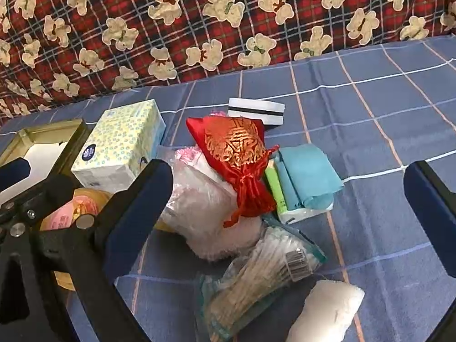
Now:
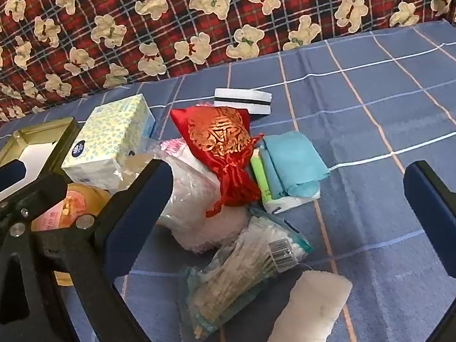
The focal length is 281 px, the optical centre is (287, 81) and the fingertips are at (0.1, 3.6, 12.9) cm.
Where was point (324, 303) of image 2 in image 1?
[338, 311]
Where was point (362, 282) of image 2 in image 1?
[372, 291]
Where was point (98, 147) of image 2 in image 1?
[110, 152]
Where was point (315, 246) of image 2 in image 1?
[328, 257]
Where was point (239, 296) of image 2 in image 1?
[254, 304]
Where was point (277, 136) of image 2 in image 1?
[293, 148]
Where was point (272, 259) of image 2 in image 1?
[288, 269]
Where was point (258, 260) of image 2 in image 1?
[274, 269]
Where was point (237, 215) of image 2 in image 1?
[253, 225]
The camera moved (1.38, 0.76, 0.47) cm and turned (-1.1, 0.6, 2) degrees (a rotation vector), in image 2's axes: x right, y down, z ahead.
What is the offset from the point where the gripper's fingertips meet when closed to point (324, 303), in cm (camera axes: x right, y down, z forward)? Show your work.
In image 1: (338, 311)
Lens distortion: too large to triangulate
Depth by eye ≈ 13.2 cm
Right of the camera ≈ 2.3 cm
Down from the camera ≈ 13.7 cm
Offset = (right, down, depth) − fingertips = (2.3, 13.7, 13.2) − (0.1, 3.6, 12.9) = (2.2, 10.1, 0.3) cm
Would closing now pinch that exact spot? no
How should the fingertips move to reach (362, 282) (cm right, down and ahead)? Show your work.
In image 1: (372, 291)
Lens distortion: too large to triangulate
Depth by eye ≈ 16.0 cm
Right of the camera ≈ 5.4 cm
Down from the camera ≈ 14.6 cm
Offset = (right, down, depth) − fingertips = (5.4, 14.6, 16.0) − (0.1, 3.6, 12.9) = (5.3, 11.0, 3.1) cm
Would closing now pinch that exact spot? no
